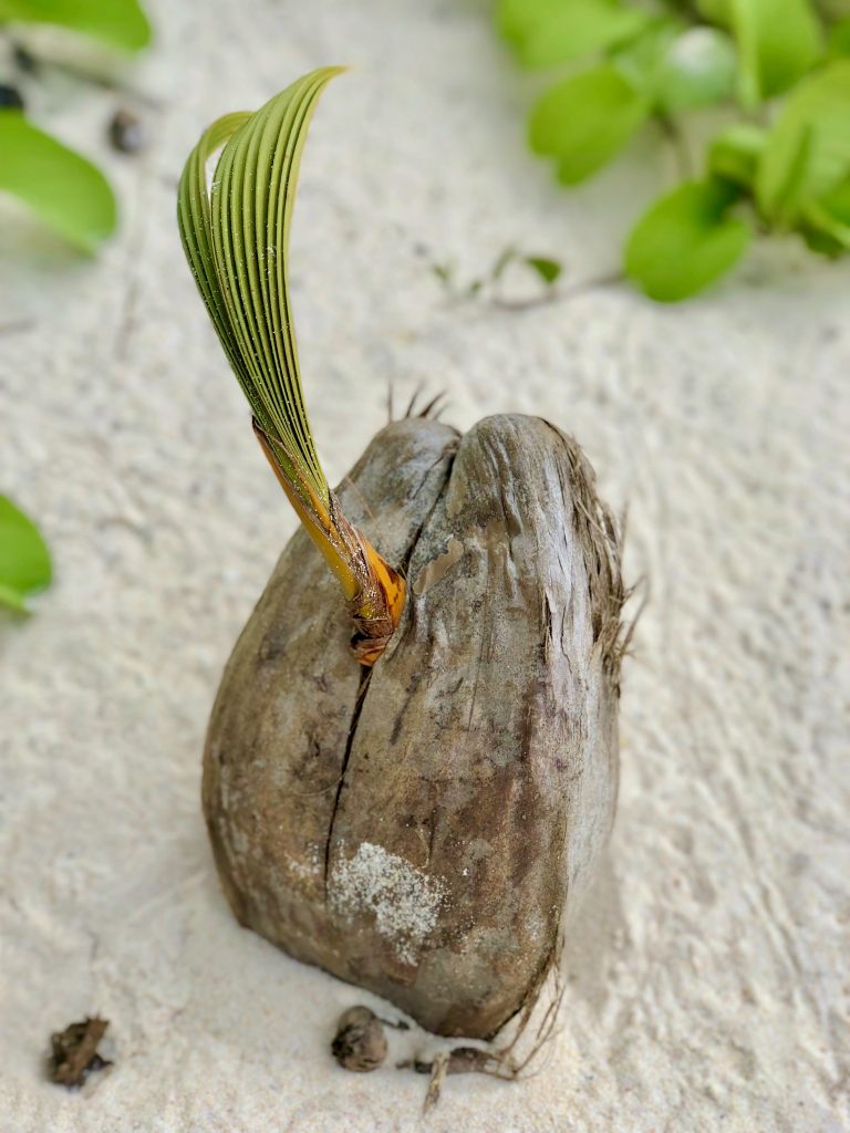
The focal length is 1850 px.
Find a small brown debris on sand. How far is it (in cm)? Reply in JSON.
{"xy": [76, 1051], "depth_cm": 74.3}
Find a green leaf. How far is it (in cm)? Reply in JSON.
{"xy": [256, 261], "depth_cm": 62.1}
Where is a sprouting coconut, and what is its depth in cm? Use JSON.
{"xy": [411, 666], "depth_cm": 69.5}
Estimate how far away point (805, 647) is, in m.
0.93
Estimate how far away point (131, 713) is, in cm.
89.5
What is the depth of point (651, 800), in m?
0.87
